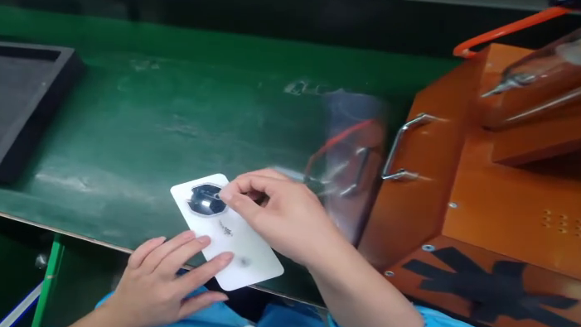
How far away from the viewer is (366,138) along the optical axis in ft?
1.707

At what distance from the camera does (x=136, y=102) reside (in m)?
0.354

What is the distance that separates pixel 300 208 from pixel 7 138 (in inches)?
13.93

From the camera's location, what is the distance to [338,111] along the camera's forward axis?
0.455m

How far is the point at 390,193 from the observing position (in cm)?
36.5

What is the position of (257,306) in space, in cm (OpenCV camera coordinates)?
(-4.1, 26.9, 38.4)

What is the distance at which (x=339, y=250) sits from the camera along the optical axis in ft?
0.796

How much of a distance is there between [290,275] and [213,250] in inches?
3.49

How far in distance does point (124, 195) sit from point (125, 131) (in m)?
0.126

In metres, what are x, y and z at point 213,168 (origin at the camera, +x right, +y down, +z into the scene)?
(-0.093, 0.008, 0.343)

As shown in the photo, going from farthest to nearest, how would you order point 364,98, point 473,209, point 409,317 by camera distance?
point 364,98, point 473,209, point 409,317

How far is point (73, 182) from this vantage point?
0.264m

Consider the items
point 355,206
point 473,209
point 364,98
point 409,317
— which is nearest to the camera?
point 409,317

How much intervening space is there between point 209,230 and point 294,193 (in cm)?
12.2

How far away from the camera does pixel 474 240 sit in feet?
0.920

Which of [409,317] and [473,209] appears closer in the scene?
[409,317]

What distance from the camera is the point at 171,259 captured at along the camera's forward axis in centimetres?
25.7

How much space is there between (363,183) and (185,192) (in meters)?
0.237

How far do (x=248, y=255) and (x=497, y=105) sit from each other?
0.304 m

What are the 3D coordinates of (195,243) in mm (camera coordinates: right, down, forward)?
(-95, 118, 278)

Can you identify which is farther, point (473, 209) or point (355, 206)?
point (355, 206)

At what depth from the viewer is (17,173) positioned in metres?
0.242
